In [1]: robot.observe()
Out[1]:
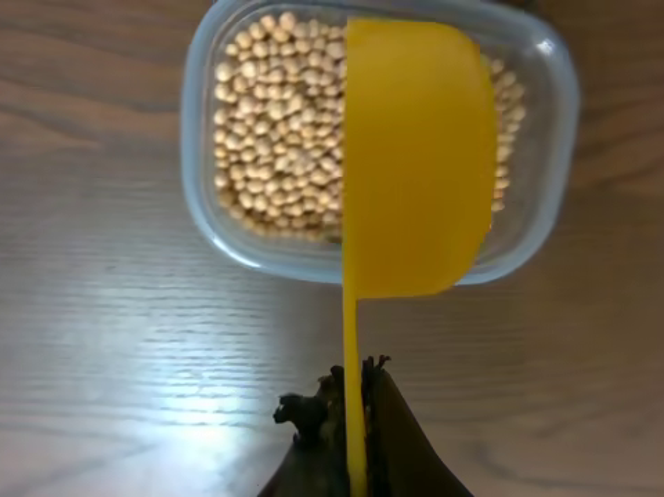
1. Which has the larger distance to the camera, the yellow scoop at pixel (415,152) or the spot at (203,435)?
The spot at (203,435).
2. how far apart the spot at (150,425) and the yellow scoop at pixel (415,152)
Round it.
Around 0.26 m.
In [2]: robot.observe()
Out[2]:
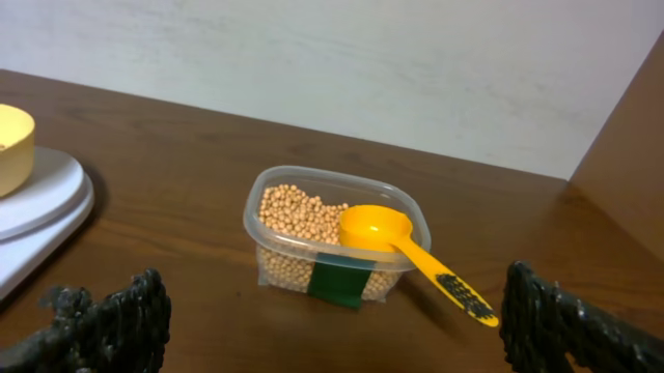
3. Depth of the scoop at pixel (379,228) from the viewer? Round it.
Around 0.29 m.
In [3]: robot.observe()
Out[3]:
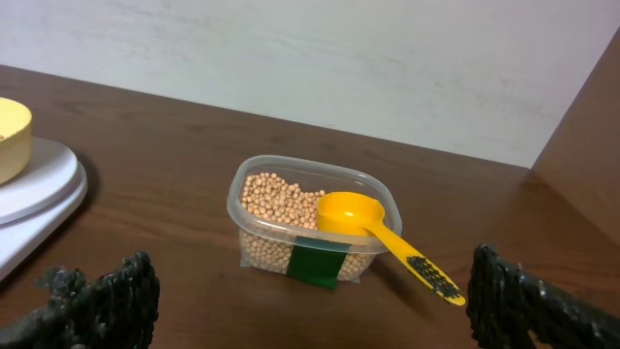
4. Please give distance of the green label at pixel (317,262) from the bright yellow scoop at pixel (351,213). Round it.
Around 0.05 m.
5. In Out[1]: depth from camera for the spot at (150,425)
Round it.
Around 0.28 m.
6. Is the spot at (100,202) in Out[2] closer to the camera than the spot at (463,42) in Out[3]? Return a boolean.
True
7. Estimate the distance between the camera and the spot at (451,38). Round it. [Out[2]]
Around 0.56 m.
